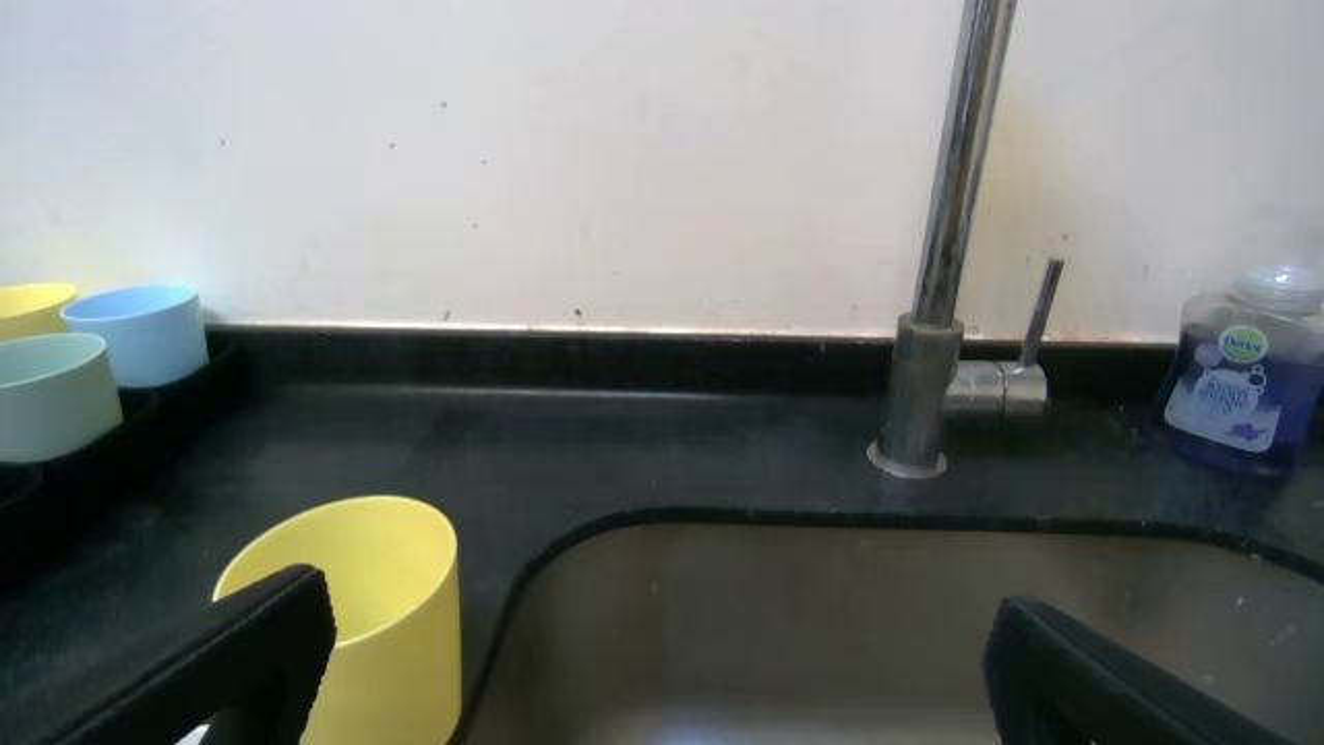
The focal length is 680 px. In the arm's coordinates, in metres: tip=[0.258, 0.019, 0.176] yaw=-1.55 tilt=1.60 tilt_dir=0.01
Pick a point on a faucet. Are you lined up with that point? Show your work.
Faucet: pixel (950, 247)
Spot straight below the gripper: below the image
Offset right in the image ~ 0.155 m
Offset up in the image ~ 0.295 m
Image right, in the arm's axes = (cos(yaw), sin(yaw)) = (cos(-1.55), sin(-1.55)) = (0.021, -1.000)
Image up, in the arm's axes = (-sin(yaw), cos(yaw)) = (1.000, 0.021)
Move = offset right * image right + offset up * image up = 0.155 * (0.021, -1.000) + 0.295 * (1.000, 0.021) = (0.298, -0.149) m
New position = tip + move = (0.258, 0.019) + (0.298, -0.149) = (0.556, -0.130) m
Length of the move = sqrt(0.298**2 + (-0.149)**2) = 0.333 m
Lined up (within 0.02 m)? 0.333 >= 0.02, so no
